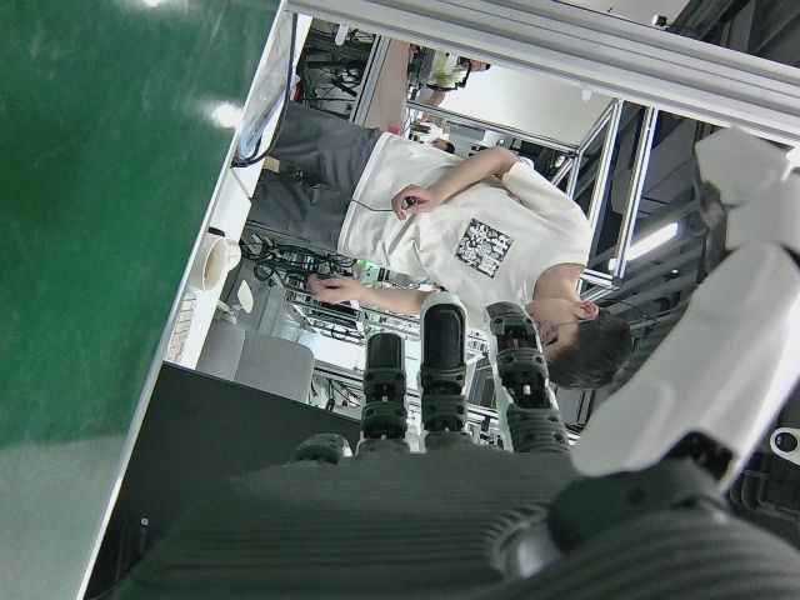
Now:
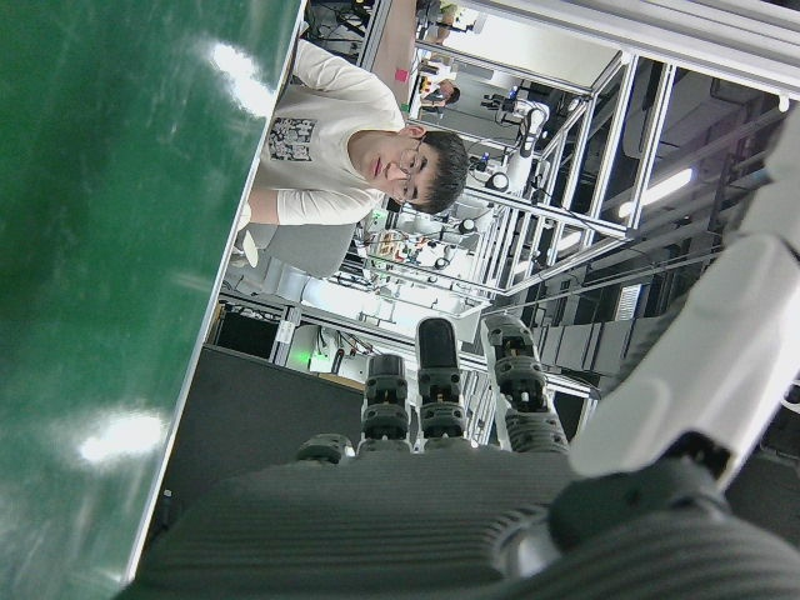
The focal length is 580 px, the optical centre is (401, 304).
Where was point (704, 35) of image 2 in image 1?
[661, 74]
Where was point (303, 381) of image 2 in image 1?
[284, 405]
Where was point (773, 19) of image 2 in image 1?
[724, 59]
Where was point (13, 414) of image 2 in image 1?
out of view
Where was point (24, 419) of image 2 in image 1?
out of view
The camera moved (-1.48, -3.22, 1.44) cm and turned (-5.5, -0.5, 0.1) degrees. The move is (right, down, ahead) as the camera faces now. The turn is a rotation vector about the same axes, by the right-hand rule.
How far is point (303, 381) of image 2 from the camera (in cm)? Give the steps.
Same point in image 1: (284, 405)
Lens distortion: small
Corrected for the turn = (284, 405) rotated by (5.5, 0.5, -0.1) degrees = (291, 348)
Shift in y = 348 - 381 = -33 px
Pixels from centre = 348 - 304 = 44 px
Depth = (focal length * move down - pixels from centre * move ahead) / shift = (580 * (-3.22) - 44 * 1.44) / (-33) = (-1867.6 - 63.36) / (-33) = -1930.96 / (-33) = 58.5 cm
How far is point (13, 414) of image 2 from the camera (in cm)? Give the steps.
Same point in image 1: out of view, so can't triangulate
Estimated depth: about 13.7 cm
